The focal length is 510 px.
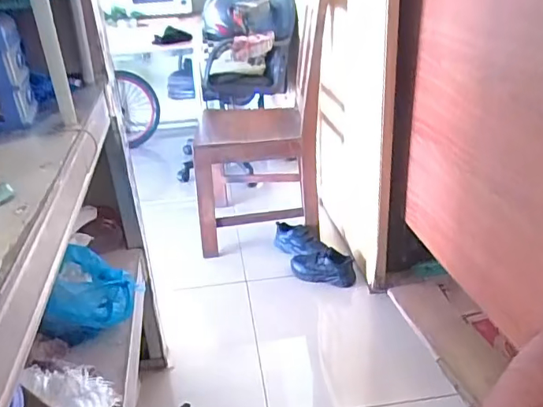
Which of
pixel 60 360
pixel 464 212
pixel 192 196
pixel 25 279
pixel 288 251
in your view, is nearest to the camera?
pixel 25 279

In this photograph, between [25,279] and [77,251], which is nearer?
[25,279]

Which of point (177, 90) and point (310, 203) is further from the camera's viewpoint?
point (177, 90)

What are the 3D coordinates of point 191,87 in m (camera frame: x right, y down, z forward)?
(-0.368, -0.529, 2.354)

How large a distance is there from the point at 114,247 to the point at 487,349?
104.1 cm

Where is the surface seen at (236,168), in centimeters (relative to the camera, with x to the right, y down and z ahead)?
(-15.1, -15.1, 218.5)

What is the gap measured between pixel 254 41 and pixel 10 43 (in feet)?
6.007

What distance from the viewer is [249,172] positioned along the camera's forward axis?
89.06 inches

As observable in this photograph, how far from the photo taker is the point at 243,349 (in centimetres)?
157.0

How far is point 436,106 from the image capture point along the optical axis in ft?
3.927

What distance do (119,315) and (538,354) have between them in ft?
2.448

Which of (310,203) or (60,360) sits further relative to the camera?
(310,203)

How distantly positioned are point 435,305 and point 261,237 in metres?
0.687

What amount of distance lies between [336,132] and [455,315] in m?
0.858

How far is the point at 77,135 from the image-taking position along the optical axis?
764mm

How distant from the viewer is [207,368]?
142.4 centimetres

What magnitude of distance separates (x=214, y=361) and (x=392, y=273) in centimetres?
63.5

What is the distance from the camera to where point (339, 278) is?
1.715m

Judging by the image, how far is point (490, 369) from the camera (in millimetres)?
1357

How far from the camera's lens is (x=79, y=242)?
1.068 meters

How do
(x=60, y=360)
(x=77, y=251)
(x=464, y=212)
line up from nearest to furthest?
1. (x=60, y=360)
2. (x=77, y=251)
3. (x=464, y=212)

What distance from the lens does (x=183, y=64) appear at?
2404 mm

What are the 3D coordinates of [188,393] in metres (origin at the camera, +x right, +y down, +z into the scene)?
(-0.214, 0.491, 1.309)
